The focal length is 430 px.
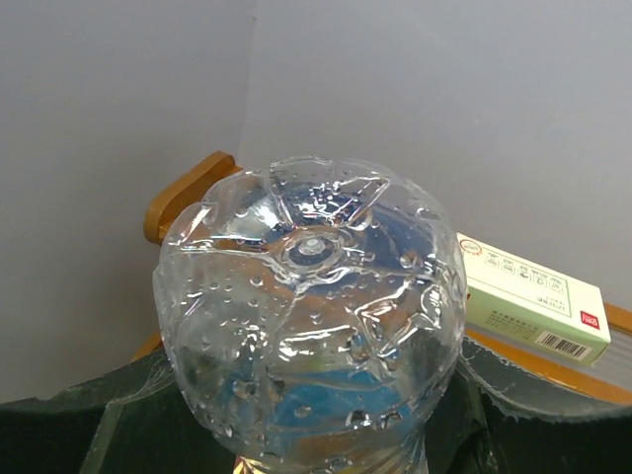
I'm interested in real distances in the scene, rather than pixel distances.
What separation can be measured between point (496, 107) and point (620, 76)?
87mm

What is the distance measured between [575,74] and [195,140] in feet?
1.086

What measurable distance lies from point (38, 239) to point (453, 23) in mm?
351

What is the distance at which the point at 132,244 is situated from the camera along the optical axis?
41.4 centimetres

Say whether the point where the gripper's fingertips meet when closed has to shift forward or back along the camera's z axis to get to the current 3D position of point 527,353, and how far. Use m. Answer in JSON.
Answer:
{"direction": "forward", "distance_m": 0.124}

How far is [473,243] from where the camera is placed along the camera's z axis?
0.995 feet

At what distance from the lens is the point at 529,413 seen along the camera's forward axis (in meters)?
0.052

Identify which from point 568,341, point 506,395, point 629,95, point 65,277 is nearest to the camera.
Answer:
point 506,395

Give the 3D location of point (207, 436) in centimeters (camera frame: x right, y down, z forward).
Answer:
(-2.4, 4.5, 9.7)

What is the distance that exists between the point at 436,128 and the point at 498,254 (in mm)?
128

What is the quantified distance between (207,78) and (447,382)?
372mm

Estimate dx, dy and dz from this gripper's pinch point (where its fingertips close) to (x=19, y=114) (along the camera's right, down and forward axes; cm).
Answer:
(-18.4, -9.9, 12.4)

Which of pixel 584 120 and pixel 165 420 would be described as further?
pixel 584 120

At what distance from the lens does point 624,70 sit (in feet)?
0.919

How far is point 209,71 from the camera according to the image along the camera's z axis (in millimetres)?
390

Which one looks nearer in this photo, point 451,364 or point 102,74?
point 451,364

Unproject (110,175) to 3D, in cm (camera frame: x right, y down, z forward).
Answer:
(-16.4, -4.9, 35.5)

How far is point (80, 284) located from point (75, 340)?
0.062 metres

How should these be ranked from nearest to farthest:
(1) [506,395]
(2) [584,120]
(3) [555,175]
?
(1) [506,395] < (2) [584,120] < (3) [555,175]

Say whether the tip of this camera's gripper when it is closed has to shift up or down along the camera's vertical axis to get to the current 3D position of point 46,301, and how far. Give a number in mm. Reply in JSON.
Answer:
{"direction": "down", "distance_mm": 27}

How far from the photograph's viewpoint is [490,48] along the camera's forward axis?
31.5 centimetres

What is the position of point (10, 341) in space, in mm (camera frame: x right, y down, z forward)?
(-234, 80, 346)

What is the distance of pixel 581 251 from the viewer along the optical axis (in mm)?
352

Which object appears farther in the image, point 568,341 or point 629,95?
point 629,95

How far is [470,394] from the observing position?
0.073 meters

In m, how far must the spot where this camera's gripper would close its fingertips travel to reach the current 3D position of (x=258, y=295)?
0.061

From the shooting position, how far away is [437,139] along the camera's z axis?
367mm
